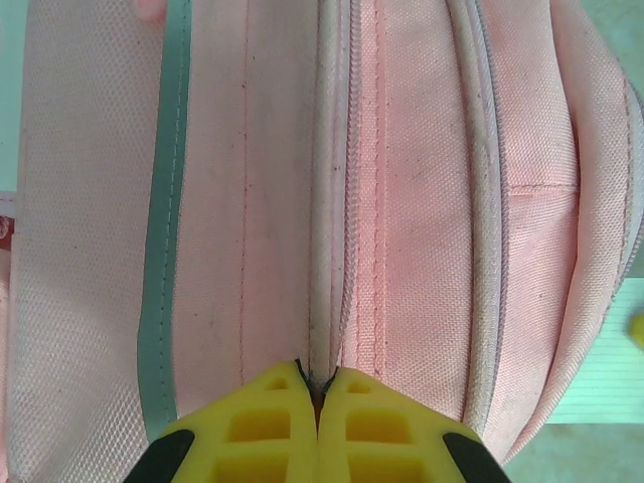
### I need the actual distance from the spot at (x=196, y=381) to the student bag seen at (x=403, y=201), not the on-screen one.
~73mm.

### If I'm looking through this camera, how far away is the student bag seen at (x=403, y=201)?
~106mm.

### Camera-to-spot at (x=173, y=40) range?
~104mm.

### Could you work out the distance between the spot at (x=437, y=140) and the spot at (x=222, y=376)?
~86mm.

